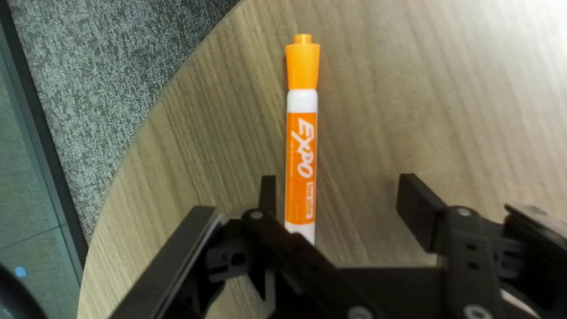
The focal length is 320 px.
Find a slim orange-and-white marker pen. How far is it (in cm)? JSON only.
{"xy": [302, 51], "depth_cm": 17.6}
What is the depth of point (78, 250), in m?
1.226
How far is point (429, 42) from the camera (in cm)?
16.3
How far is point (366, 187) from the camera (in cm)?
18.5
